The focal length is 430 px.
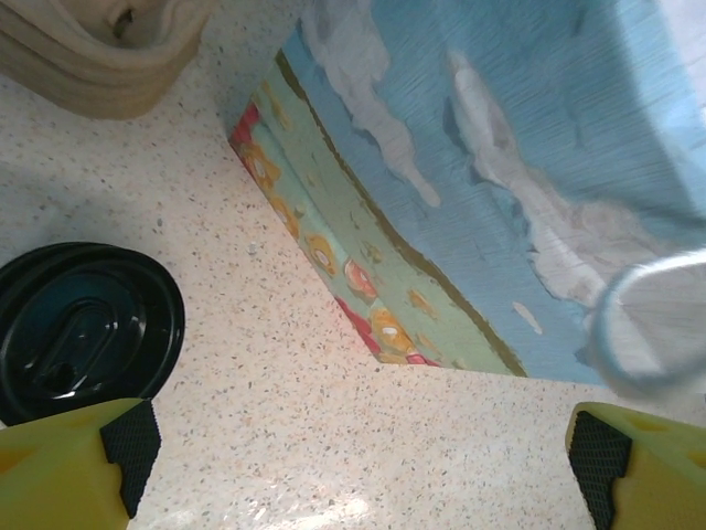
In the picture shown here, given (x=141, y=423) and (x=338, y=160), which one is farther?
(x=338, y=160)

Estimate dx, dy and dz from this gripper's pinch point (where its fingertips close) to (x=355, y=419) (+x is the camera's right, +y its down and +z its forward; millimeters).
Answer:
(1, 85, 238)

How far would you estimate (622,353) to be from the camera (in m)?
0.157

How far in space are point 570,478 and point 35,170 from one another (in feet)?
1.747

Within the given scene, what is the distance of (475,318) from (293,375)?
5.97 inches

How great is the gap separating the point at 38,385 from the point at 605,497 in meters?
0.223

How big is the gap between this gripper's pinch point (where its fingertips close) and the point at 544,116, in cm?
9.8

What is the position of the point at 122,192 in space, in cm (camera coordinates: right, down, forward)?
(-14.8, -4.6, 27.4)

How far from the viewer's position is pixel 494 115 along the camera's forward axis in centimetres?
13.5

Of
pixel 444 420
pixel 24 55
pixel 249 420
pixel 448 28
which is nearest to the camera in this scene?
pixel 448 28

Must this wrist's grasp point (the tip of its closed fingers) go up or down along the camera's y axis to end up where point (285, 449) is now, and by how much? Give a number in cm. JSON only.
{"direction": "down", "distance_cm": 9.6}

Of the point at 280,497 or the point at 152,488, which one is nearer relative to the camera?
the point at 152,488

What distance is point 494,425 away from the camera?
399mm

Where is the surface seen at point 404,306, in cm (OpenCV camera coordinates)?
(3.1, 2.5, 26.1)

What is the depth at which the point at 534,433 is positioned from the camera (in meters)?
0.424

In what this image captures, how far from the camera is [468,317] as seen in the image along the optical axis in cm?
22.1

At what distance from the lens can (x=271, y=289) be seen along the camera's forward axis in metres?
0.314

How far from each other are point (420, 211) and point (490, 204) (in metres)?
0.039

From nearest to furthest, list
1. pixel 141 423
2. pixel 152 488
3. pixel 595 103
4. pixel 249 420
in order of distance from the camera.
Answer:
pixel 141 423, pixel 595 103, pixel 152 488, pixel 249 420

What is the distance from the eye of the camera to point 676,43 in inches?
3.72

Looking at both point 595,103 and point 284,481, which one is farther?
point 284,481

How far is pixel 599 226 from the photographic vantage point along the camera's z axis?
5.16 inches

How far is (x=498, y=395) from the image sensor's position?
0.407 meters

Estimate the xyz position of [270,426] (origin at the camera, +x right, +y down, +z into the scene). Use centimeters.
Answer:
(-5.7, 11.3, 29.9)

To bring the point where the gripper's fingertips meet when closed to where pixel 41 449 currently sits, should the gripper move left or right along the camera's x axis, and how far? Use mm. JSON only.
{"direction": "left", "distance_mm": 51}

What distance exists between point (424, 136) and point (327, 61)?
58 millimetres
